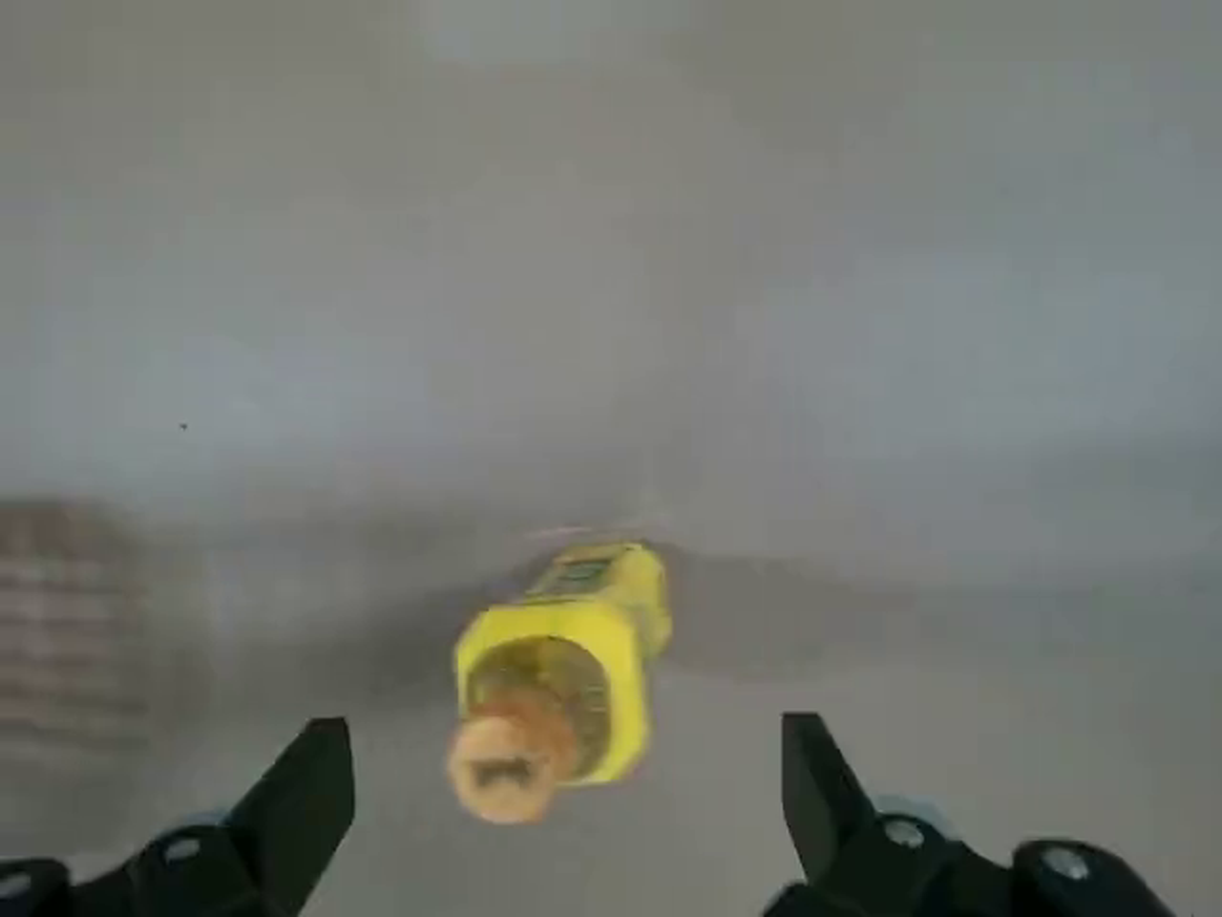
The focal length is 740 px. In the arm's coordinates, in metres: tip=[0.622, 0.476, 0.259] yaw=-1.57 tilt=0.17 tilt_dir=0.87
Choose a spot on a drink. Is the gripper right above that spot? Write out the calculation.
Drink: pixel (564, 669)
Spot straight below the gripper: (619, 635)
Error right in the picture ≈ -0.015 m
Error up in the picture ≈ -0.007 m
Picture right, in the arm's axes = (cos(yaw), sin(yaw)) = (cos(-1.57), sin(-1.57)) = (0.001, -1.000)
Picture up, in the arm's axes = (-sin(yaw), cos(yaw)) = (1.000, 0.001)
Move = error right × picture right + error up × picture up = -0.015 × (0.001, -1.000) + (-0.007) × (1.000, 0.001) = (-0.007, 0.015) m
New position = tip + move = (0.622, 0.476) + (-0.007, 0.015) = (0.615, 0.491) m
Distance to move = √((-0.007)² + 0.015²) = 0.017 m
Lined up (within 0.02 m)? 0.017 < 0.02, so yes
